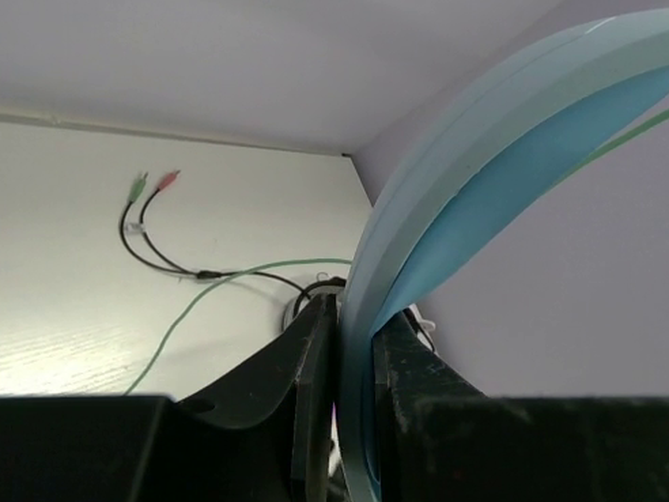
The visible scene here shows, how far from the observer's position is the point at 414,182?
0.366 feet

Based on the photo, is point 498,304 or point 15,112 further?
point 498,304

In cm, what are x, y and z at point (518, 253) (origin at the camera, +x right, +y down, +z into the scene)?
(30.0, 0.4, 84.6)

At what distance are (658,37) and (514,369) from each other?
0.838m

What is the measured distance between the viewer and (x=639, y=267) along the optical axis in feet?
2.411

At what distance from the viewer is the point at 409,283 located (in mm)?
118

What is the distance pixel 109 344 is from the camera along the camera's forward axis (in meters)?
0.528

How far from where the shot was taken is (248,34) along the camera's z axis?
1.961ft

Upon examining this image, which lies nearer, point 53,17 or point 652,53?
point 652,53

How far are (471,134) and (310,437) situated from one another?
65 mm

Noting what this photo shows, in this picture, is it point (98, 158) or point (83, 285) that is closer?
point (83, 285)

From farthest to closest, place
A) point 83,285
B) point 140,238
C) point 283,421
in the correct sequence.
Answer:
point 140,238
point 83,285
point 283,421

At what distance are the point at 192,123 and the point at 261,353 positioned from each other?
66.8cm

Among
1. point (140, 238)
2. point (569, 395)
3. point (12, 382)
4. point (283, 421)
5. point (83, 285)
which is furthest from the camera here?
point (569, 395)

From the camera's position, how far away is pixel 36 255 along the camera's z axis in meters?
0.516

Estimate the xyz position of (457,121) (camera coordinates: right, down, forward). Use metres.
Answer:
(0.026, -0.027, 0.111)

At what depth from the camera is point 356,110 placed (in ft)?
2.837

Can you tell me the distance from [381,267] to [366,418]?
0.124ft

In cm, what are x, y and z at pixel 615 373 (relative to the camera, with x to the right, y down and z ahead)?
(42.2, 18.4, 76.7)

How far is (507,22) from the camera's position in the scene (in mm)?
776

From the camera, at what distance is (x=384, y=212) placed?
116 mm

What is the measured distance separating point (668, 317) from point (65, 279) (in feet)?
2.480

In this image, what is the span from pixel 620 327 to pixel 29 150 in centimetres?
79.0
